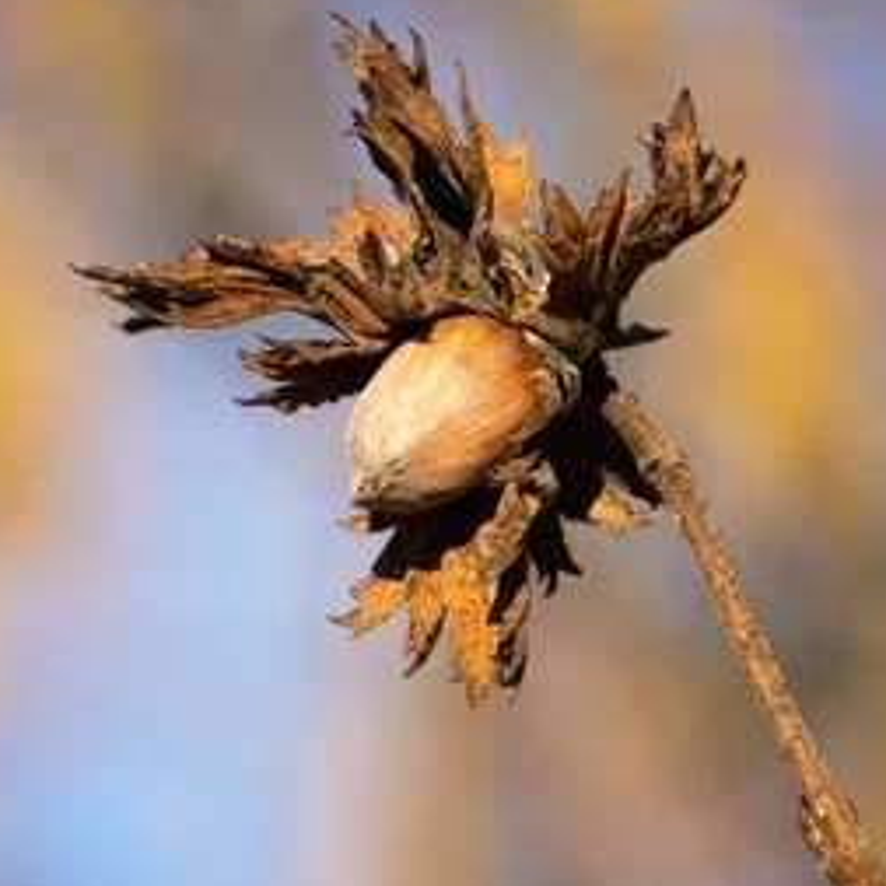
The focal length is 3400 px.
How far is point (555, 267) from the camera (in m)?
0.232
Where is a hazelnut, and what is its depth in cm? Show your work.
Pixel: (450, 414)
Edge pixels: (351, 485), (541, 348)
Span in pixels = √((541 − 351)² + (485 − 348)²) = 234 px
Real span ≈ 1.6 cm
Distance from the camera = focal length × real span / span in pixels = 3400 × 1.6 / 234 = 23.2 cm
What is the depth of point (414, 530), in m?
0.244
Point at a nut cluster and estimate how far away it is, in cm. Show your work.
Pixel: (453, 348)
Edge pixels: (418, 40), (481, 698)
Span in pixels = √((481 − 418)² + (698 − 40)²) = 661 px
Real span ≈ 4.6 cm
Distance from the camera = focal length × real span / span in pixels = 3400 × 4.6 / 661 = 23.7 cm
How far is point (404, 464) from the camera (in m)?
0.233
